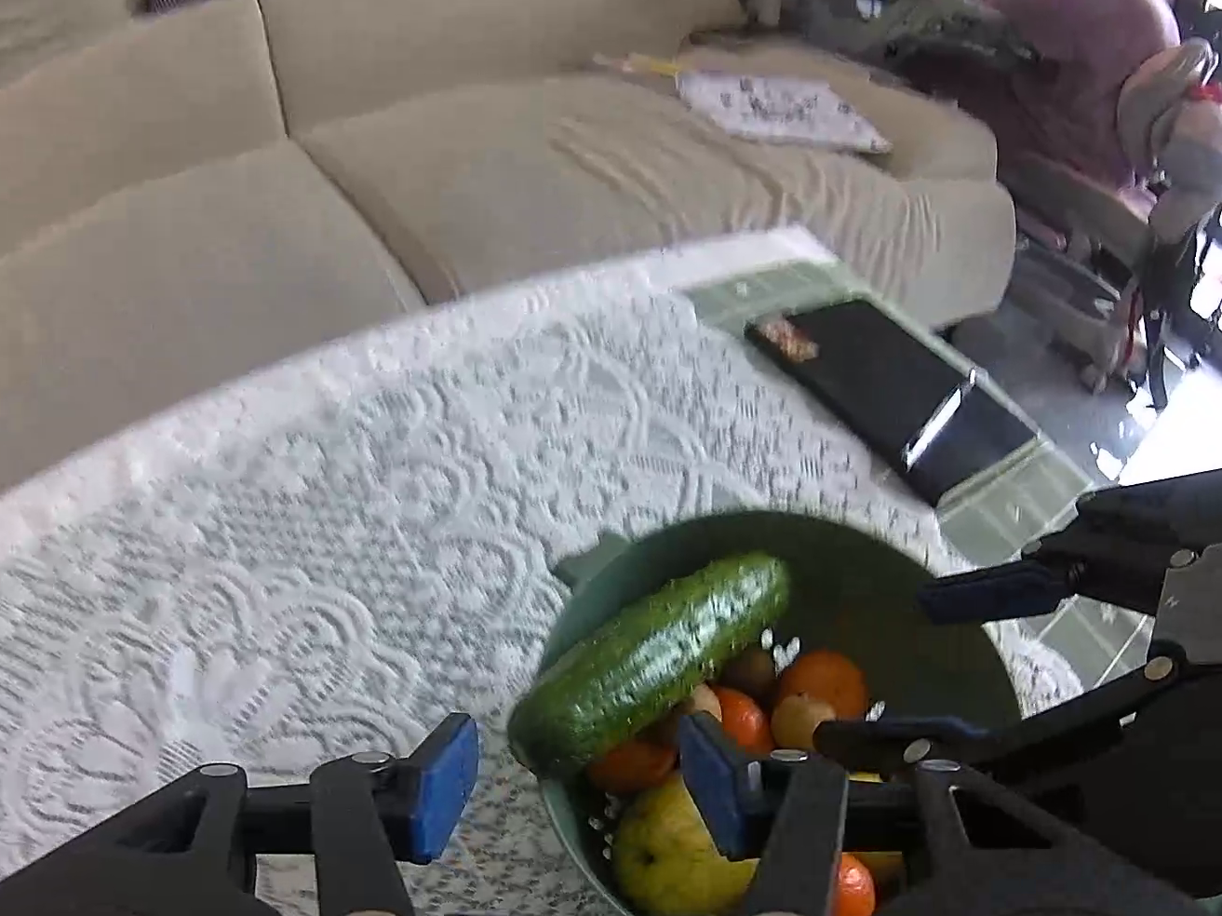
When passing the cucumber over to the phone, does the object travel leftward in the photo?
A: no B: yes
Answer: A
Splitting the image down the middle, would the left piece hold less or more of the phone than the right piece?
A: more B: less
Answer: B
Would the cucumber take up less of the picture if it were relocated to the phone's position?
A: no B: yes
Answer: B
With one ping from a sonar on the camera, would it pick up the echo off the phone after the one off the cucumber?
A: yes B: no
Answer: A
